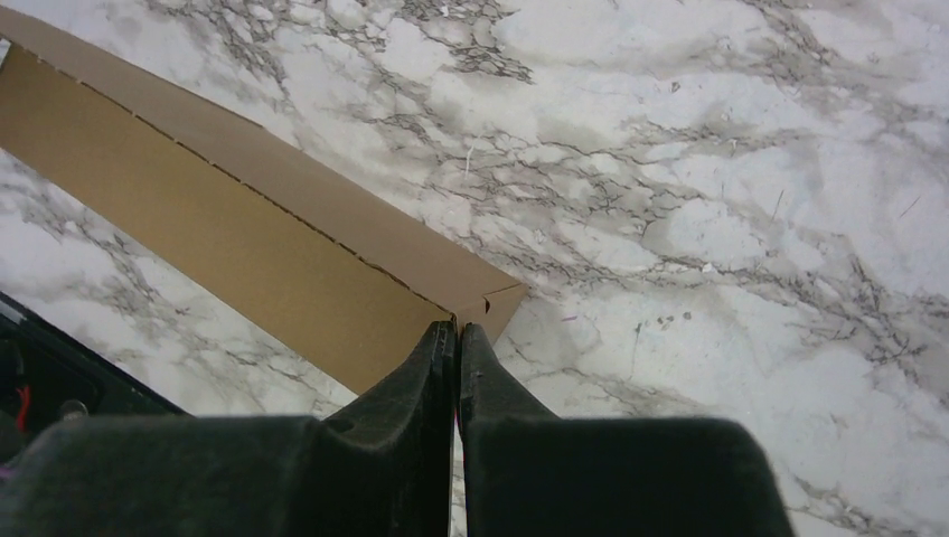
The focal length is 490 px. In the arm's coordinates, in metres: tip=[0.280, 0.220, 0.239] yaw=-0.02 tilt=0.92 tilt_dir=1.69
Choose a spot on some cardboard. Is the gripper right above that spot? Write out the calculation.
Cardboard: pixel (330, 269)
Where the gripper would land: (524, 307)
Gap right in the picture ≈ -0.060 m
Gap up in the picture ≈ 0.022 m
Picture right, in the arm's axes = (cos(yaw), sin(yaw)) = (cos(-0.02), sin(-0.02)) = (1.000, -0.020)
Picture up, in the arm's axes = (-sin(yaw), cos(yaw)) = (0.020, 1.000)
Move = gap right × picture right + gap up × picture up = -0.060 × (1.000, -0.020) + 0.022 × (0.020, 1.000) = (-0.060, 0.023) m
Target = tip + move = (0.280, 0.220) + (-0.060, 0.023) = (0.220, 0.243) m
Length of the move = √((-0.060)² + 0.023²) = 0.064 m
Lined up (within 0.02 m)? 0.064 ≥ 0.02, so no
